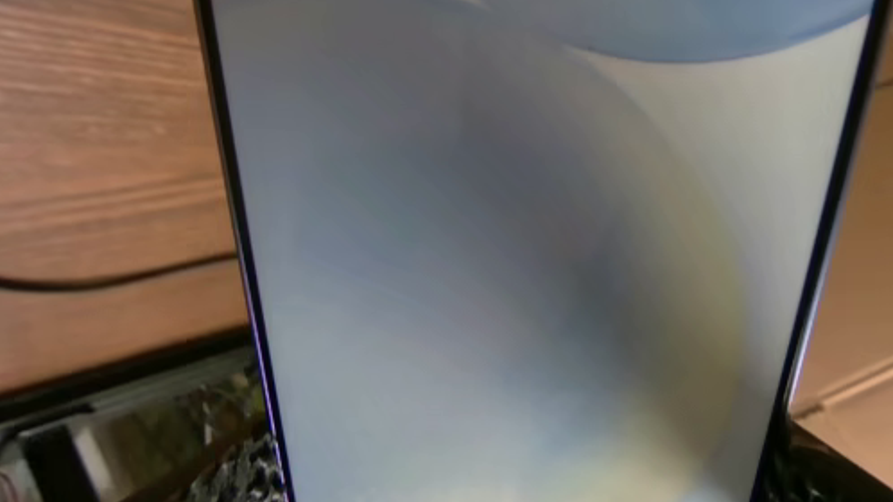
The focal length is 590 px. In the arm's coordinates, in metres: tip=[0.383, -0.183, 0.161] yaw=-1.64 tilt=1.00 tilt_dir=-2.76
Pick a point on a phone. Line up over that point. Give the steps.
Phone: at (540, 95)
Going straight down, the gripper lands at: (526, 444)
Error right in the image ≈ 0.024 m
Error up in the image ≈ 0.041 m
Image right, in the arm's axes = (cos(yaw), sin(yaw)) = (cos(-1.64), sin(-1.64)) = (-0.069, -0.998)
Image up, in the arm's axes = (-sin(yaw), cos(yaw)) = (0.998, -0.069)
Move = error right × image right + error up × image up = 0.024 × (-0.069, -0.998) + 0.041 × (0.998, -0.069) = (0.039, -0.027) m
Goal = tip + move = (0.383, -0.183) + (0.039, -0.027) = (0.422, -0.210) m
Distance to move = √(0.039² + (-0.027)²) = 0.047 m
Lined up to begin with (within 0.02 m)? 0.047 ≥ 0.02, so no
